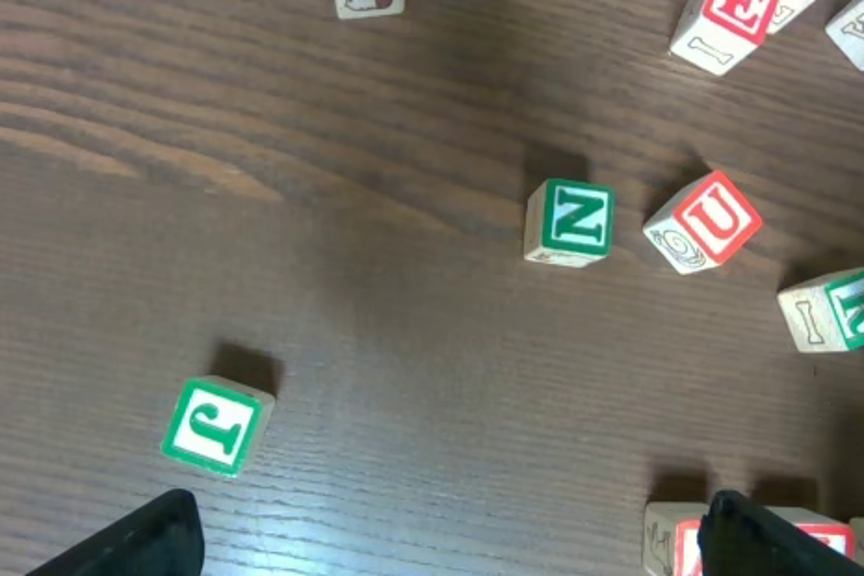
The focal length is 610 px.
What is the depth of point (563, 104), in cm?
27.9
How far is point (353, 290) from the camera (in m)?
0.262
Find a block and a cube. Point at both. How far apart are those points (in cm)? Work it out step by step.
Block: at (705, 225), depth ≈ 25.0 cm
Cube: at (573, 207), depth ≈ 24.4 cm
Offset across the image ≈ 5.7 cm
Depth offset = 25.0 - 24.4 = 0.6 cm
Straight-line distance = √(offset across the image² + depth offset²) = √(5.7² + 0.6²) = 5.7 cm
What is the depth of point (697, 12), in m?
0.262
